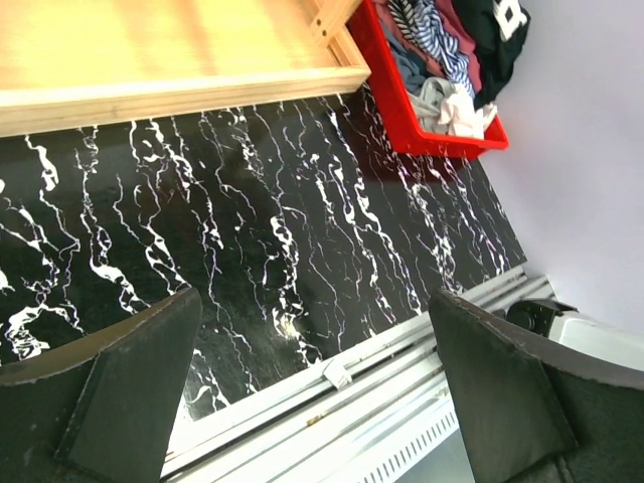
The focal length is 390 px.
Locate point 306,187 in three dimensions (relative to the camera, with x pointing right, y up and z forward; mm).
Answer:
(-26, 86, 590)

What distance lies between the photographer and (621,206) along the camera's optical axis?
72.3 cm

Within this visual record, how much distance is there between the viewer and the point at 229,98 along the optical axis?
54.5 centimetres

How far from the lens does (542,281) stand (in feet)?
2.779

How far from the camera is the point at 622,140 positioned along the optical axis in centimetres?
70.2

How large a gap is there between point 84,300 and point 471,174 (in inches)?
29.83

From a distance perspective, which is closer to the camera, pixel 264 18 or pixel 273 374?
pixel 273 374

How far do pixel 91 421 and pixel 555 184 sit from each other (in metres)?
0.909

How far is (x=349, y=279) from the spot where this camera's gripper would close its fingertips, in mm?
426

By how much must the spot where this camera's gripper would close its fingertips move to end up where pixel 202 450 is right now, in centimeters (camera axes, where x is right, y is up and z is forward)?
(-12.1, -18.9, 24.7)

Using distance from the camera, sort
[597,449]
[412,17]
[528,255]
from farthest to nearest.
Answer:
1. [528,255]
2. [412,17]
3. [597,449]

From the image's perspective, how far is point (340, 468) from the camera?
0.464 m

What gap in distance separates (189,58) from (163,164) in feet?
0.585

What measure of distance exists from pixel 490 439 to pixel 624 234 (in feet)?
2.700

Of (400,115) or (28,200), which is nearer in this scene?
(28,200)

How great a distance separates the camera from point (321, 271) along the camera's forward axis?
0.551 meters

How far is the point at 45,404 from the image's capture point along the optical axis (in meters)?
0.064

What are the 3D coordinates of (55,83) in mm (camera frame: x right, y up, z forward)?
(-303, 183, 438)

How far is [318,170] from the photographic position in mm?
614

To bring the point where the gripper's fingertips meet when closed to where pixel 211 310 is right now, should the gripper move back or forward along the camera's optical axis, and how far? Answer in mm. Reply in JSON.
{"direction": "forward", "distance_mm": 301}

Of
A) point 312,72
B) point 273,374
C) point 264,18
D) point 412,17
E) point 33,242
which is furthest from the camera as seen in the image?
point 412,17

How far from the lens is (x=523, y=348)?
0.087 meters

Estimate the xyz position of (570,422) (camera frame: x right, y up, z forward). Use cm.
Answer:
(4.3, -3.1, 6.8)

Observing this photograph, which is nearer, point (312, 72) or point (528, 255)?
point (312, 72)

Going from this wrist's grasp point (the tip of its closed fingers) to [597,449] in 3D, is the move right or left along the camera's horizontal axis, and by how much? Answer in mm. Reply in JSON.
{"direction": "right", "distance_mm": 47}

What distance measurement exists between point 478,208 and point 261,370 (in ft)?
1.914

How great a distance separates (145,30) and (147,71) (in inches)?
2.74
